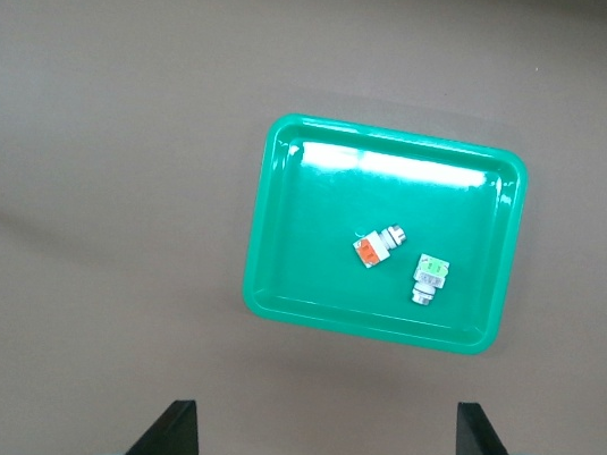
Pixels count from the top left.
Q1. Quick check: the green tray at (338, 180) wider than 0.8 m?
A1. No.

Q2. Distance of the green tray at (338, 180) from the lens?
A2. Somewhere near 0.581 m.

